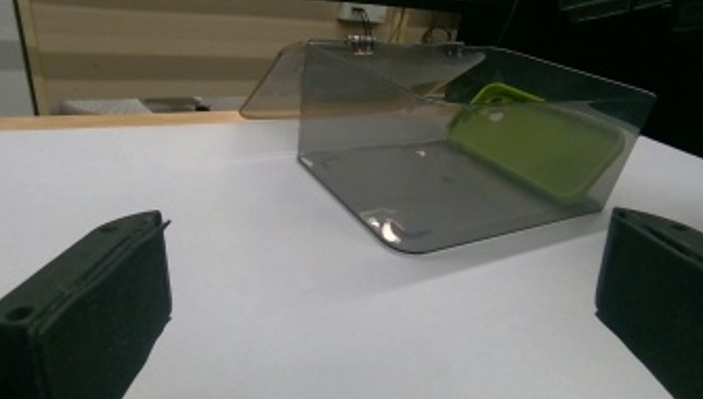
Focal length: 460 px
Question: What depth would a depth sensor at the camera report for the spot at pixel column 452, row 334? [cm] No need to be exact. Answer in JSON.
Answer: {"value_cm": 23}

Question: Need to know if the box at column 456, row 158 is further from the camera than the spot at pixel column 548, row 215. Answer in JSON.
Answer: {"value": false}

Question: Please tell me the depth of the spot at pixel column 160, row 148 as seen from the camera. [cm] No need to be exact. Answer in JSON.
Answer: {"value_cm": 37}

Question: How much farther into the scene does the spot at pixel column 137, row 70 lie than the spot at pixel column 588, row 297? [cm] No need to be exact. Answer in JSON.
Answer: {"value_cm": 104}

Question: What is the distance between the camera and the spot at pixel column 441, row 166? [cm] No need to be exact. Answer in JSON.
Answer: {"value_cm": 26}

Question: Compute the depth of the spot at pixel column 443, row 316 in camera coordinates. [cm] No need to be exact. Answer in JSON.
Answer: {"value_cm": 24}

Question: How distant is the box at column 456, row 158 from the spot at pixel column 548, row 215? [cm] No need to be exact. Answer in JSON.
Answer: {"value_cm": 12}

